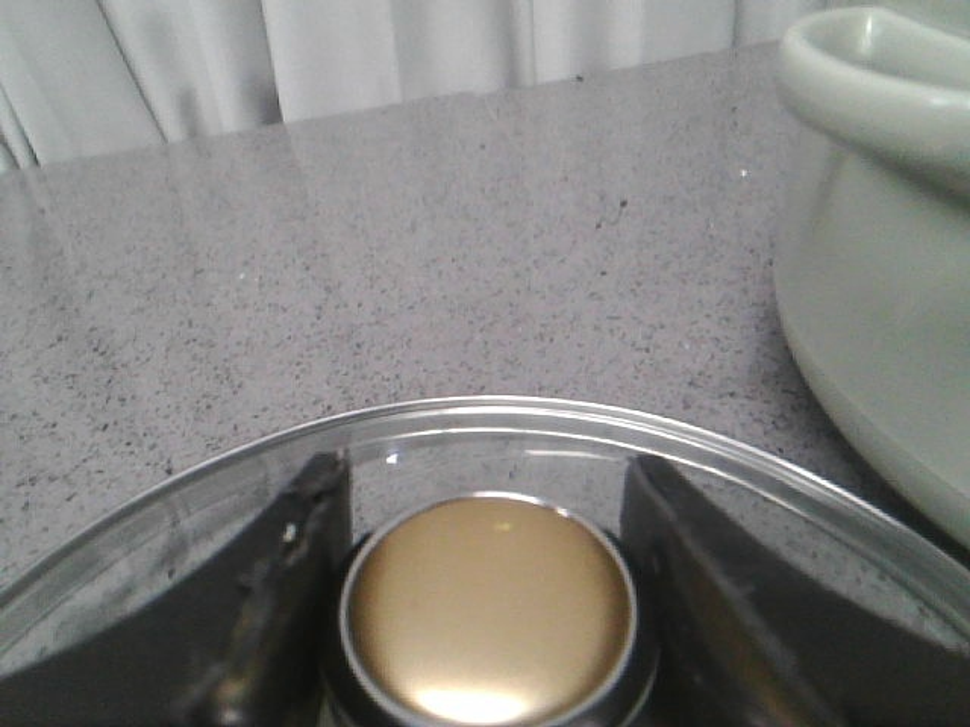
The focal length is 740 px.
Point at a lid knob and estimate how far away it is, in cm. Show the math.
Location: (488, 605)
Edge pixels: (338, 609), (641, 609)
Span in pixels = 641 - 338 = 303 px
Actual span: about 3.5 cm
Distance from the camera = focal length * actual span / span in pixels = 740 * 3.5 / 303 = 8.5 cm
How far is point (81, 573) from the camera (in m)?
0.204
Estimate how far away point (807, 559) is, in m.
0.192
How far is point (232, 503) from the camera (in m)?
0.224
